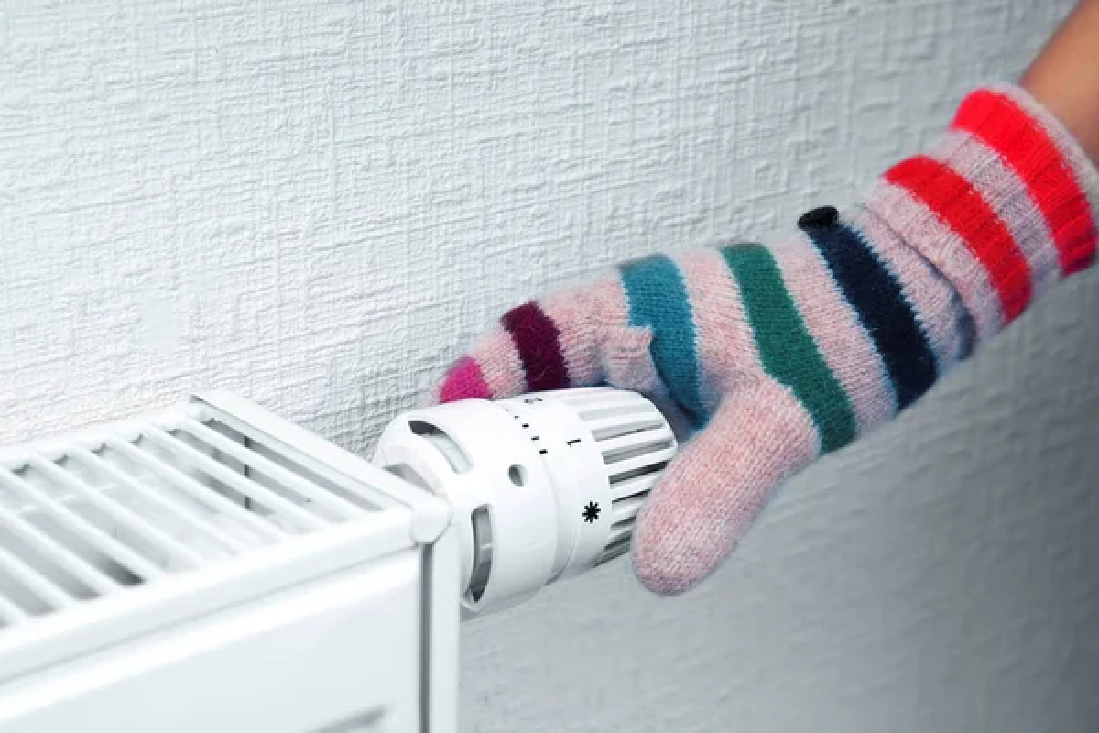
Seen from the camera, the spot at (632, 28) lies at a depth of 849 millimetres.
Looking through the camera, the spot at (878, 13) is about 938 millimetres away.
How much farther the spot at (720, 132) is than the spot at (889, 264) from the camera: 154 millimetres.
